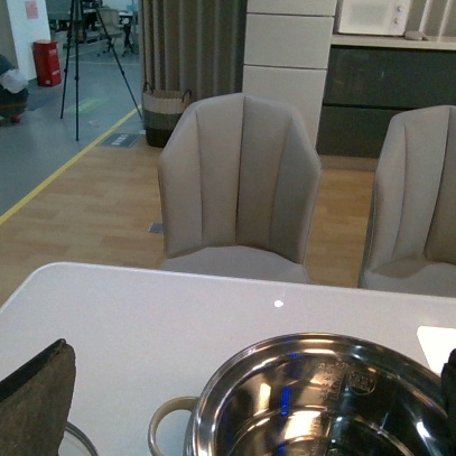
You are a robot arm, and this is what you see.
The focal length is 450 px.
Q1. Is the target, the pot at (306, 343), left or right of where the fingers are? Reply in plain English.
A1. Relative to the end effector, the pot at (306, 343) falls on the right.

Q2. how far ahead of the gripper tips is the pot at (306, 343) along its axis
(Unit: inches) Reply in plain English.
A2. Along where the gripper points, the separation between its tips and the pot at (306, 343) is 10.2 inches.

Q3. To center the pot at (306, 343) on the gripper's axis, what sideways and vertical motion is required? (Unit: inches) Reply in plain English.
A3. In the gripper's frame, pointing the fingers straight at the pot at (306, 343) calls for a shift of 3.2 inches right and 8.4 inches down.

